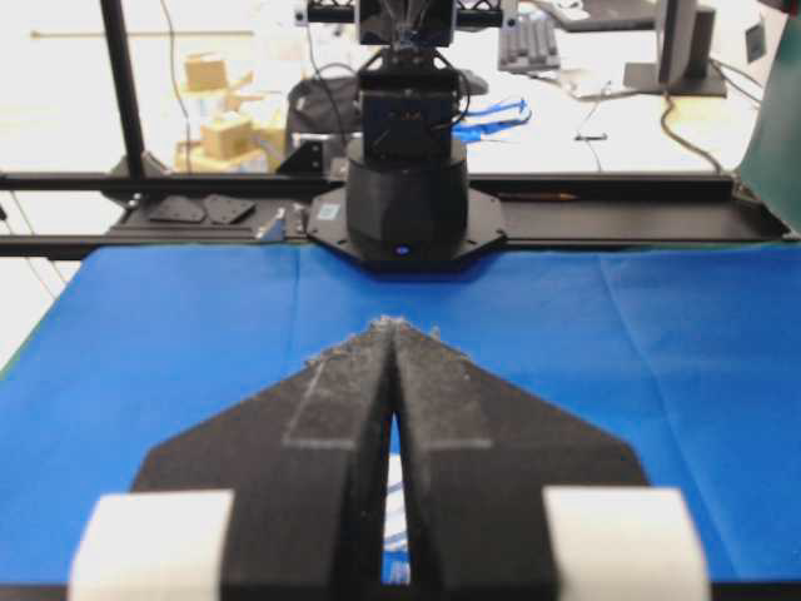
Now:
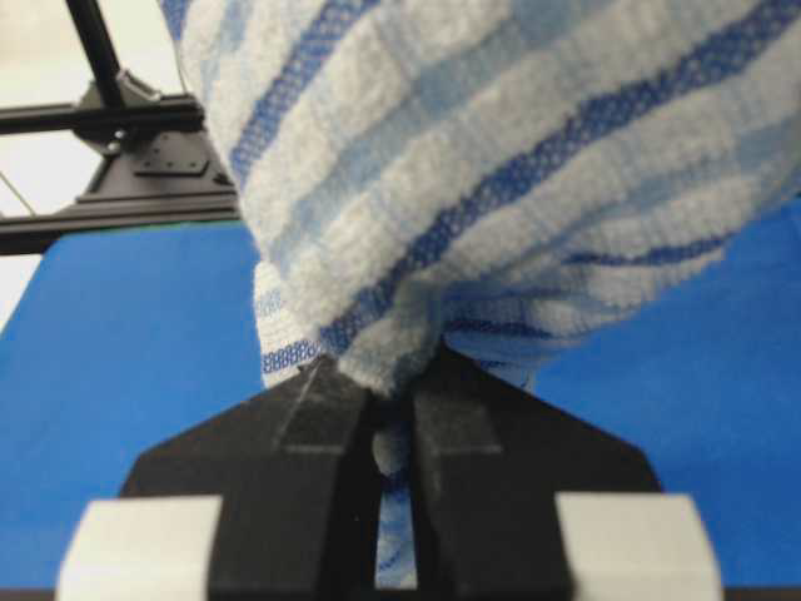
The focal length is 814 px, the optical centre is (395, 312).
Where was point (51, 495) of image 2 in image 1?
[94, 382]
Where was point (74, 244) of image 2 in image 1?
[106, 256]
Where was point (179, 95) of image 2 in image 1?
[185, 173]
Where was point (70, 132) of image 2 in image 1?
[99, 192]
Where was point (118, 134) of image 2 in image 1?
[136, 196]
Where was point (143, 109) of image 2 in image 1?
[158, 180]
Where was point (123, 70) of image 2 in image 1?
[146, 151]
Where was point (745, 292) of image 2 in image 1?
[566, 301]
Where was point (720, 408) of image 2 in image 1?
[540, 356]
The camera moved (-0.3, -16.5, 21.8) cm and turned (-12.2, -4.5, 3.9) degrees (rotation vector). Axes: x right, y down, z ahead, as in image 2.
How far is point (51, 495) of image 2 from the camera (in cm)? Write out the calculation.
Same point in image 1: (94, 382)
Lens distortion: small
With the camera's turn undone = (94, 382) rotated by (12.2, 4.5, -3.9) degrees = (164, 226)
Shift in y = 226 − 495 = -269 px
Pixels from centre = 226 − 312 = -86 px
Depth = (focal length × move down − pixels from centre × move ahead) / shift = (814 × (-16.5) − (-86) × 21.8) / (-269) = (-13431 − (-1874.8)) / (-269) = -11556.2 / (-269) = 43.0 cm
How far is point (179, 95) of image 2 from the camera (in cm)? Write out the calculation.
Same point in image 1: (185, 173)
Lens distortion: small
With the camera's turn undone = (185, 173) rotated by (12.2, 4.5, -3.9) degrees = (226, 3)
Shift in y = 3 − 95 = -92 px
Pixels from centre = 3 − 312 = -309 px
Depth = (focal length × move down − pixels from centre × move ahead) / shift = (814 × (-16.5) − (-309) × 21.8) / (-92) = (-13431 − (-6736.2)) / (-92) = -6694.8 / (-92) = 72.8 cm
